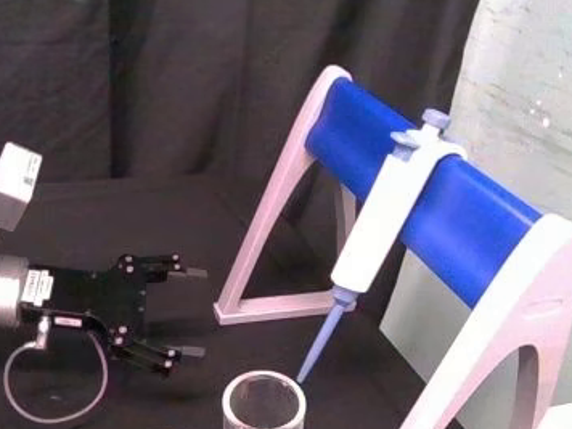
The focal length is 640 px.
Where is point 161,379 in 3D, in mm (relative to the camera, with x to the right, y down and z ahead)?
(-119, 158, 586)

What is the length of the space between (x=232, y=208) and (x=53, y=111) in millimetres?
277

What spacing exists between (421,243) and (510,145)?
1.697ft

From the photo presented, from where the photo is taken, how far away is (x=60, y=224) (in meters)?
0.797

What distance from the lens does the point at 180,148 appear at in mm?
946

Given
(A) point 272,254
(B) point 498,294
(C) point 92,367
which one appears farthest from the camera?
(A) point 272,254

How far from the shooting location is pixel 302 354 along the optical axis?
2.175ft

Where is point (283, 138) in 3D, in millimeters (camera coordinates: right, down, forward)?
(-6, -114, 987)

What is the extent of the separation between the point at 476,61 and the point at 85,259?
61.1 cm

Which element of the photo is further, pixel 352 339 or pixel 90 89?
pixel 90 89

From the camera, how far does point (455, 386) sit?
398mm

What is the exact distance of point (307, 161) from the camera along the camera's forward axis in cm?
61.3

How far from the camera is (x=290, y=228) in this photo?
2.900ft

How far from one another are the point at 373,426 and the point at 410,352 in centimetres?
56.6

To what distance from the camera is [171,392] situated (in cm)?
57.5

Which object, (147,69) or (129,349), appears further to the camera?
(147,69)

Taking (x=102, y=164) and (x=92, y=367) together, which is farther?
(x=102, y=164)

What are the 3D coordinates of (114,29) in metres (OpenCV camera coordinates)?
(-0.221, -0.238, 0.817)

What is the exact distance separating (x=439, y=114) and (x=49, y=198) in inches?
23.25

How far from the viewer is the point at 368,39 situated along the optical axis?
0.905 m

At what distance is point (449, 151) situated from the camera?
0.450 m

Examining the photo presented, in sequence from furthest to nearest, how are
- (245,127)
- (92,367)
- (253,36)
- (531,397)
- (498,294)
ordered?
1. (245,127)
2. (253,36)
3. (92,367)
4. (531,397)
5. (498,294)

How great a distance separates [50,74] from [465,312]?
2.294 feet
